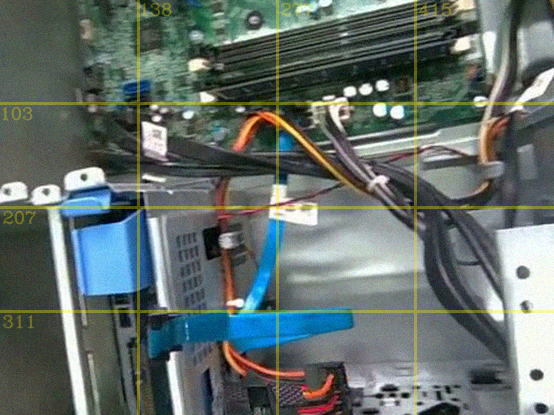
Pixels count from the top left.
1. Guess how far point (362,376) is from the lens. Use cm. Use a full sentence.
Point (362,376) has a depth from the camera of 32 cm.
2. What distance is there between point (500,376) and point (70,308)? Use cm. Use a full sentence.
A straight line from point (500,376) to point (70,308) would be 24 cm long.
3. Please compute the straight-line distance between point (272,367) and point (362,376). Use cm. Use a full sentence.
The real-world distance between point (272,367) and point (362,376) is approximately 6 cm.
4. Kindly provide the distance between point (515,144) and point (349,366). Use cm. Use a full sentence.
Measured in 3D, the distance from point (515,144) to point (349,366) is 17 cm.
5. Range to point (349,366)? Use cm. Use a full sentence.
From the viewpoint of this photo, point (349,366) is 33 cm away.
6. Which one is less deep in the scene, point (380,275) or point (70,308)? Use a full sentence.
Looking at point (380,275) and point (70,308), what sits nearer the lens is point (70,308).
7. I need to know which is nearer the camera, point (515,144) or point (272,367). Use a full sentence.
Of point (272,367) and point (515,144), the one nearer the lens is point (515,144).
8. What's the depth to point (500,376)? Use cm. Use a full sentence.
The range from the camera to point (500,376) is 30 cm.
